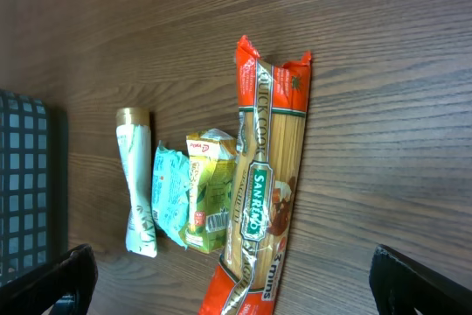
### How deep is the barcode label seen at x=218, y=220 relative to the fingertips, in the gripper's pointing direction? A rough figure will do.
0.20 m.

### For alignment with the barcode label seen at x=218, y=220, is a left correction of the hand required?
Yes.

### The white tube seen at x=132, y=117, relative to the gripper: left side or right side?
Left.

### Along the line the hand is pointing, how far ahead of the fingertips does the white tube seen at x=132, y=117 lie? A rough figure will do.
0.32 m.

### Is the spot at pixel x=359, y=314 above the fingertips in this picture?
No.

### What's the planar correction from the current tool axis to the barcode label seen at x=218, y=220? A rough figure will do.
0.02 m to the left; 0.13 m down.

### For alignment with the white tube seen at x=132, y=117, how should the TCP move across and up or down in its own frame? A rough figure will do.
0.14 m to the left; 0.05 m down.

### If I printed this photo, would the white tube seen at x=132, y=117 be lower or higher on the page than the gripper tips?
Higher.

